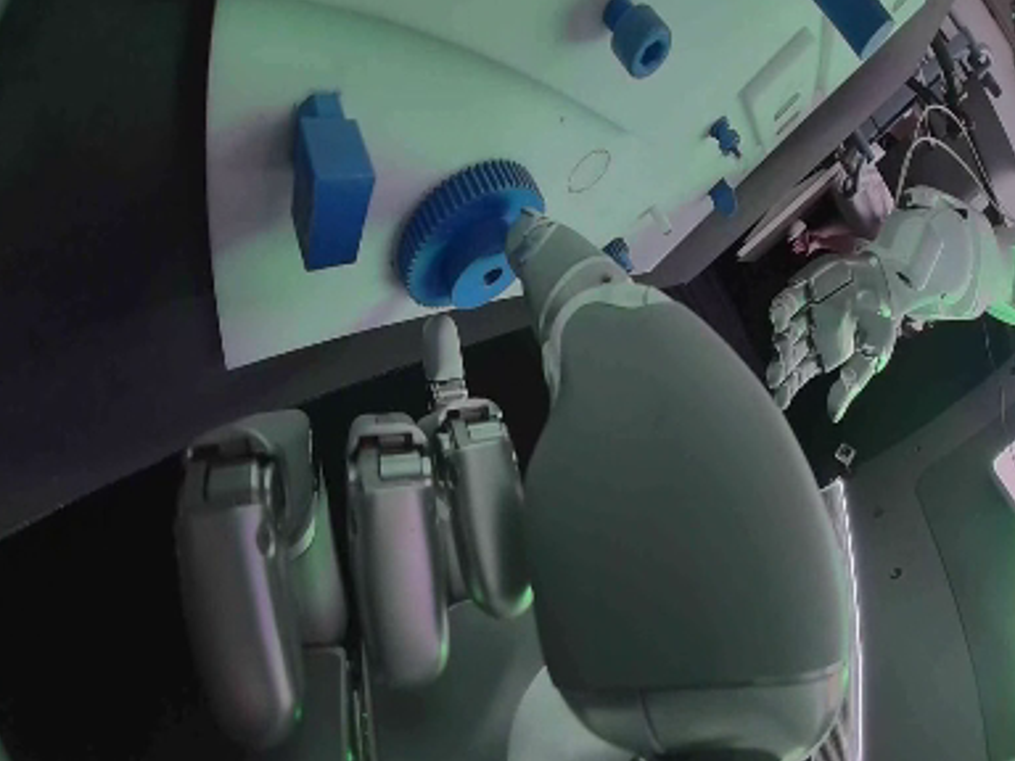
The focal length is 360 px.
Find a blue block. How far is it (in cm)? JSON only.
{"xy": [326, 178], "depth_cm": 5.3}
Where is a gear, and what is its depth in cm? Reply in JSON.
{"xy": [466, 236], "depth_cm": 11.6}
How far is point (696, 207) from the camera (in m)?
0.296
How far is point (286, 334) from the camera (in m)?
0.118
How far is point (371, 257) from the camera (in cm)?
11.6
